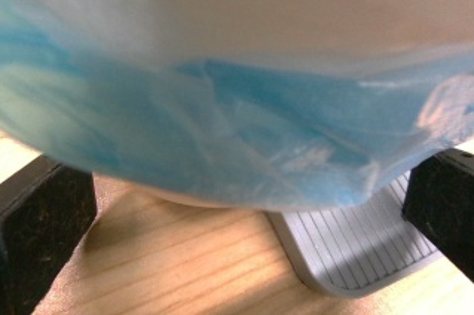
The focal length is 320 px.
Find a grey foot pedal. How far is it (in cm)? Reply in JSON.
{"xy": [355, 248], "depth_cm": 8.5}
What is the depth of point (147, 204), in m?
0.103
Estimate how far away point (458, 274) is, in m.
0.091
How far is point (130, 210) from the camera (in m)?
0.102
